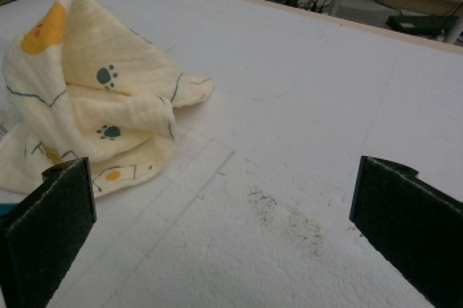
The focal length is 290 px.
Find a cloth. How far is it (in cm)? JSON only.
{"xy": [97, 87], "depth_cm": 19.7}
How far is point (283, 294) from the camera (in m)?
0.142
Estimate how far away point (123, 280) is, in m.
0.146
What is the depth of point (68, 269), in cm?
7.7
